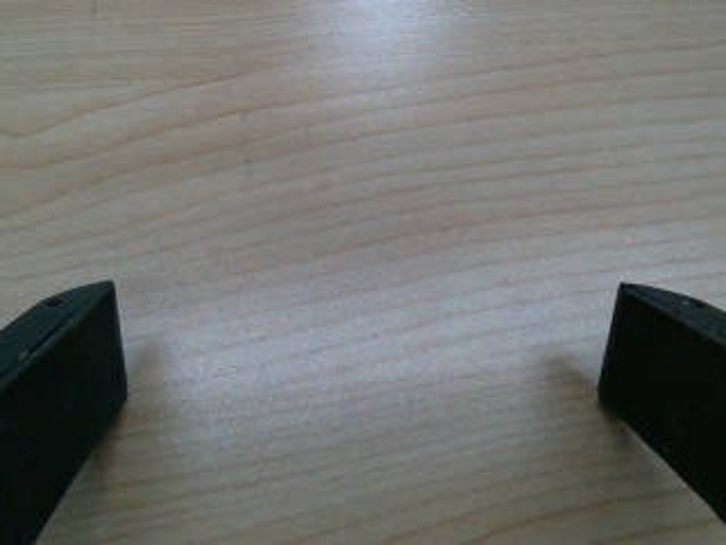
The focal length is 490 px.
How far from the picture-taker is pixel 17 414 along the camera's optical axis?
0.186ft

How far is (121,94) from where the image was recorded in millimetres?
127

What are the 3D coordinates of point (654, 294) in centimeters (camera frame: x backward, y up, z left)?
(-8.3, -0.3, -4.6)

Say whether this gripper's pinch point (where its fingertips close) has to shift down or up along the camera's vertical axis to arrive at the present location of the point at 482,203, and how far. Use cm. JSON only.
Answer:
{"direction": "up", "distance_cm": 2.3}

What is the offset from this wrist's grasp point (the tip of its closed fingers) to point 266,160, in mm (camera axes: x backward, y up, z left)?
(-8, 35, 24)

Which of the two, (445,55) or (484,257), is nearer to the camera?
(484,257)

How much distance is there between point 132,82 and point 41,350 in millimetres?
95

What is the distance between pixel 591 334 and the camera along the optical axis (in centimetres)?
10.7

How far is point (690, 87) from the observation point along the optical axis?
0.143 meters

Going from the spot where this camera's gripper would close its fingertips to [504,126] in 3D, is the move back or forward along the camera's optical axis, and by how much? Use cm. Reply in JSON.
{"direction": "forward", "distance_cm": 1.9}

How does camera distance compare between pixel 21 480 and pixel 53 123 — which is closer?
pixel 21 480

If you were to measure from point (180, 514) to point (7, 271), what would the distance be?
66 millimetres

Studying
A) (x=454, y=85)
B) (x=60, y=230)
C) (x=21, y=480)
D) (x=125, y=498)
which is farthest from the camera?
(x=454, y=85)

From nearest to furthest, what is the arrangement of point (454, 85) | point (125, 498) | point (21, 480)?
point (21, 480) < point (125, 498) < point (454, 85)

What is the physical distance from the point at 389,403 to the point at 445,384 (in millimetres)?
12

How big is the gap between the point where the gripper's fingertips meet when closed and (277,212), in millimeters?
29

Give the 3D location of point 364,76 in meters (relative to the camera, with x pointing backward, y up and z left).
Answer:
(-0.136, 0.054, 0.000)

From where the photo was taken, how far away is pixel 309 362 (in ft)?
0.326

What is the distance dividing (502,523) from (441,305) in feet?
0.139

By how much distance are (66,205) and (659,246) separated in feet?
0.454

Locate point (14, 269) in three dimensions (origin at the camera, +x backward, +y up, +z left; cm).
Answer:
(-10.2, 0.1, 7.8)

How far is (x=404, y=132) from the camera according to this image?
0.128 m

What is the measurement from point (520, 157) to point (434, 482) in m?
0.081

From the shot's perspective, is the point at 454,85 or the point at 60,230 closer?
the point at 60,230

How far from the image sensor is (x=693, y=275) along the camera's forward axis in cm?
11.6

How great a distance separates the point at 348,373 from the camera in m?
0.099

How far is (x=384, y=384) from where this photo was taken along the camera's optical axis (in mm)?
99
